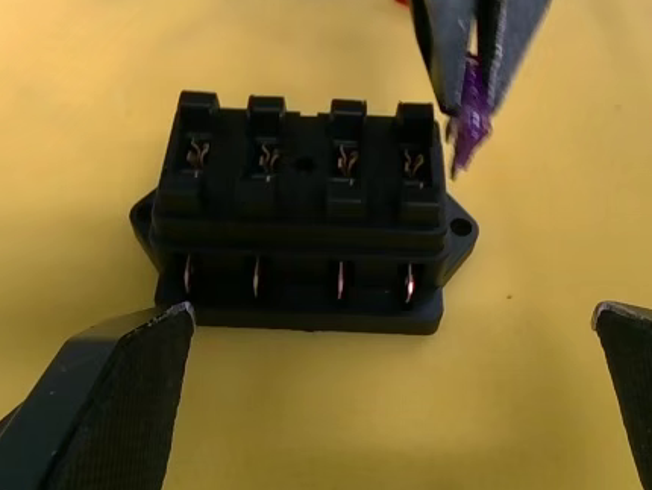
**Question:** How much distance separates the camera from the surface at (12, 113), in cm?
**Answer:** about 16.3 cm

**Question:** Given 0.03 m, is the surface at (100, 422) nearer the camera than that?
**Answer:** nope

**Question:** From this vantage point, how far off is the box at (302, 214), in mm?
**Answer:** about 118 mm

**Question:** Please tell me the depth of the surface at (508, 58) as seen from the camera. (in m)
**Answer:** about 0.100 m

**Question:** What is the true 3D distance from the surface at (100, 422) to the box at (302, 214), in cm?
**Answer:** about 6.2 cm

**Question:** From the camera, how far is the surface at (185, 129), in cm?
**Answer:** about 12.8 cm

